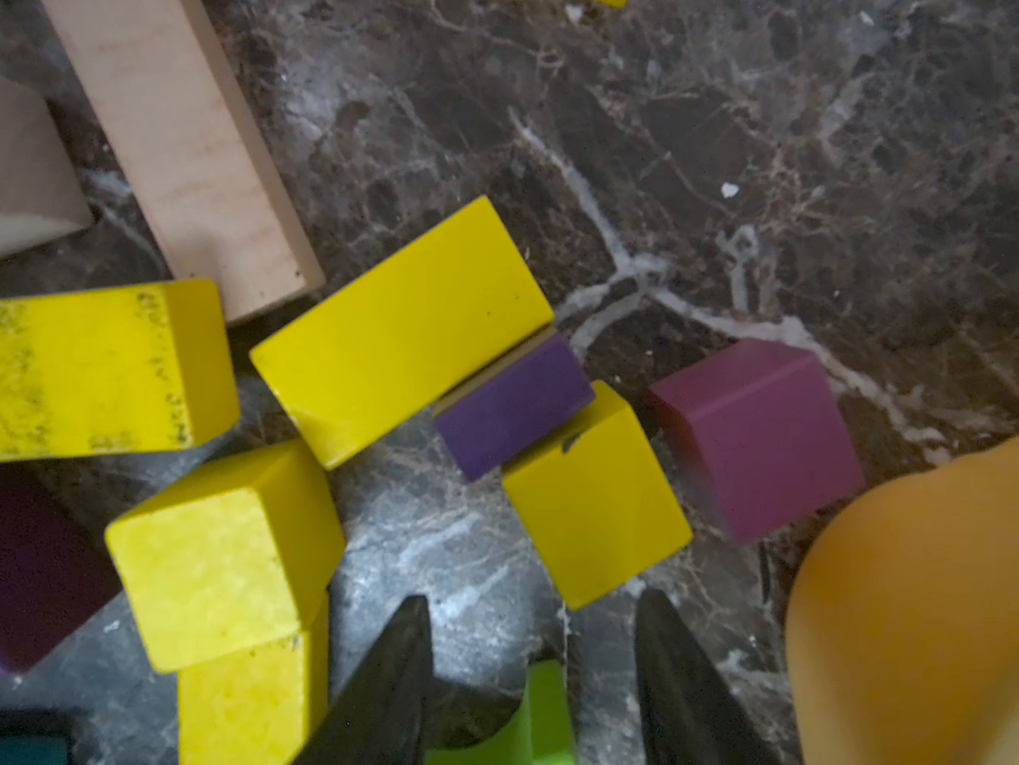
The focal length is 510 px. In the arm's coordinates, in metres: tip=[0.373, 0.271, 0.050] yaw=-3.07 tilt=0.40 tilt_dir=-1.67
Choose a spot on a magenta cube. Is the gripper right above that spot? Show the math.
Magenta cube: at (757, 437)
Spot straight below the gripper: (524, 527)
Gap right in the picture: about 0.046 m
Gap up in the picture: about 0.029 m
Picture right, in the arm's axes = (cos(yaw), sin(yaw)) = (cos(-3.07), sin(-3.07)) = (-0.997, -0.072)
Picture up, in the arm's axes = (-sin(yaw), cos(yaw)) = (0.072, -0.997)
Move = gap right * picture right + gap up * picture up = 0.046 * (-0.997, -0.072) + 0.029 * (0.072, -0.997) = (-0.044, -0.032) m
Target = tip + move = (0.373, 0.271) + (-0.044, -0.032) = (0.329, 0.239) m
Length of the move = sqrt((-0.044)^2 + (-0.032)^2) = 0.054 m
Lined up (within 0.02 m)? 0.054 >= 0.02, so no
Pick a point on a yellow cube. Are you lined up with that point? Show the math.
Yellow cube: at (594, 500)
Spot straight below the gripper: (524, 527)
Gap right in the picture: about 0.012 m
Gap up in the picture: about 0.017 m
Picture right, in the arm's axes = (cos(yaw), sin(yaw)) = (cos(-3.07), sin(-3.07)) = (-0.997, -0.072)
Picture up, in the arm's axes = (-sin(yaw), cos(yaw)) = (0.072, -0.997)
Move = gap right * picture right + gap up * picture up = 0.012 * (-0.997, -0.072) + 0.017 * (0.072, -0.997) = (-0.011, -0.018) m
Target = tip + move = (0.373, 0.271) + (-0.011, -0.018) = (0.362, 0.253) m
Length of the move = sqrt((-0.011)^2 + (-0.018)^2) = 0.021 m
Lined up (within 0.02 m)? 0.021 >= 0.02, so no
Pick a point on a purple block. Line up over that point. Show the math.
Purple block: at (512, 406)
Spot straight below the gripper: (524, 527)
Gap right in the picture: about -0.004 m
Gap up in the picture: about 0.035 m
Picture right, in the arm's axes = (cos(yaw), sin(yaw)) = (cos(-3.07), sin(-3.07)) = (-0.997, -0.072)
Picture up, in the arm's axes = (-sin(yaw), cos(yaw)) = (0.072, -0.997)
Move = gap right * picture right + gap up * picture up = -0.004 * (-0.997, -0.072) + 0.035 * (0.072, -0.997) = (0.007, -0.035) m
Target = tip + move = (0.373, 0.271) + (0.007, -0.035) = (0.380, 0.236) m
Length of the move = sqrt(0.007^2 + (-0.035)^2) = 0.036 m
Already lined up (within 0.02 m)? 0.036 >= 0.02, so no
